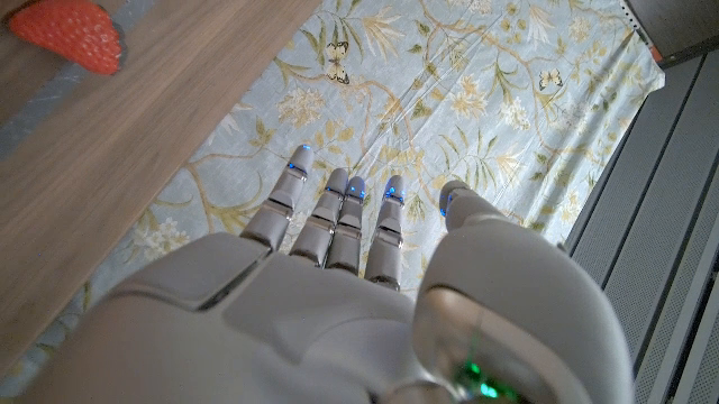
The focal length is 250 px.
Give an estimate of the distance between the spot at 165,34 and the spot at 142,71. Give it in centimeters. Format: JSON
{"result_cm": 4.1}
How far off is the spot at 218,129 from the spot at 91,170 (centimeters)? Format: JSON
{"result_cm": 20.8}
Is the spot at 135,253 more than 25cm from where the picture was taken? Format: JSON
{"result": true}
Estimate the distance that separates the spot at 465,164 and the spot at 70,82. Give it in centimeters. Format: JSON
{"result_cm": 61.4}
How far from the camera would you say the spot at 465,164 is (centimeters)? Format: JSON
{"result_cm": 59.1}
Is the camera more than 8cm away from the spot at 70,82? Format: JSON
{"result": true}
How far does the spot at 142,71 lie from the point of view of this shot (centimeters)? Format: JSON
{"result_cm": 25.0}
